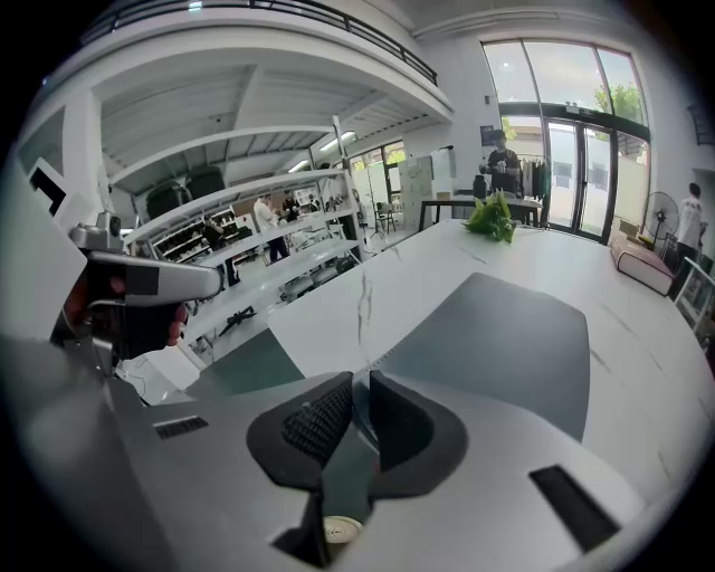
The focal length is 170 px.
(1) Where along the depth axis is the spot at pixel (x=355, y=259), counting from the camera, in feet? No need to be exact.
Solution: 7 ft
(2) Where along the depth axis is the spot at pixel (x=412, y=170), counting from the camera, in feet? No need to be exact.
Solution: 12 ft
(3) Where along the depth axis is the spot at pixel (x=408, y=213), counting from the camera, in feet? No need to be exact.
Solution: 14 ft
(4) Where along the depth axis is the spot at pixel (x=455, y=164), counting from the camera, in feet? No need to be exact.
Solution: 10 ft
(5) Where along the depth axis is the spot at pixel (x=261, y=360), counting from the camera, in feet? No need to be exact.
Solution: 4 ft
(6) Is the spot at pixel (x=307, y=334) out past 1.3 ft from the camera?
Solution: No
